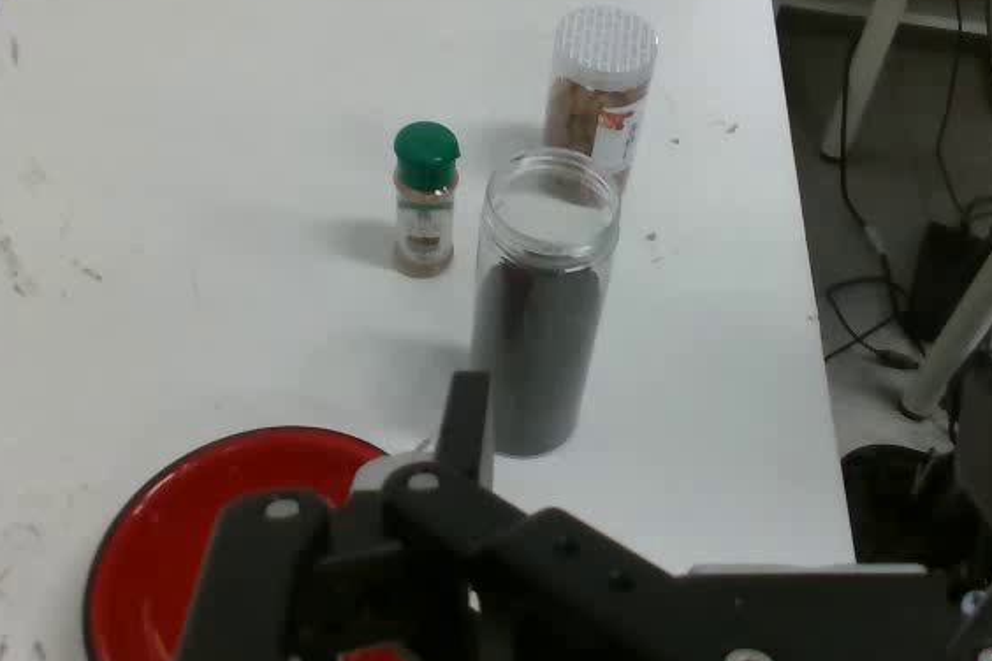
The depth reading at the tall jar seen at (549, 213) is 46 cm.
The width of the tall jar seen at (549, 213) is 6 cm.
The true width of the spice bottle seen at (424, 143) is 3 cm.
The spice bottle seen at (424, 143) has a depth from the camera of 60 cm.
